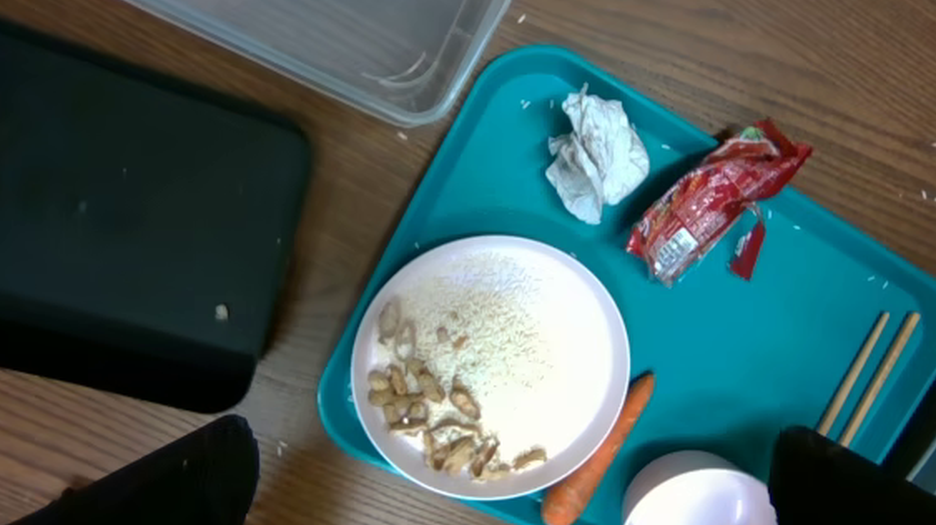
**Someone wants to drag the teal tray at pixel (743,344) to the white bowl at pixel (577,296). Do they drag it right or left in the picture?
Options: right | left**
left

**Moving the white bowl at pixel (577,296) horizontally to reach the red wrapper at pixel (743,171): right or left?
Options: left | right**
right

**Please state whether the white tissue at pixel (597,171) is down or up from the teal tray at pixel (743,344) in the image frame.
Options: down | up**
up

